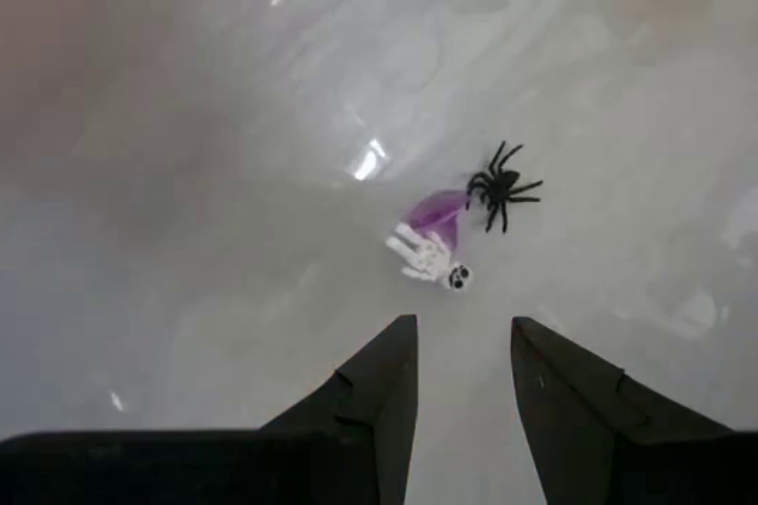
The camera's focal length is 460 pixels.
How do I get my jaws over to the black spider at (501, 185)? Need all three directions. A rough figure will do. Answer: Right by 1 inch, up by 1 inch, forward by 3 inches
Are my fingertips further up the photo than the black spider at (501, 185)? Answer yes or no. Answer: No
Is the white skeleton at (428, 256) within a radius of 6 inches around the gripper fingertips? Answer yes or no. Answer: Yes
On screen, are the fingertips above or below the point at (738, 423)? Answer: Above
